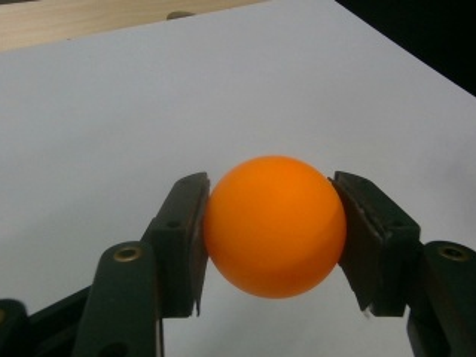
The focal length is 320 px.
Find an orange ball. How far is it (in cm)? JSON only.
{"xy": [275, 222], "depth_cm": 6.7}
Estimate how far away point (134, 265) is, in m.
0.06
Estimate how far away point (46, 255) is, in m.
0.18
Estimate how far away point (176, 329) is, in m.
0.17
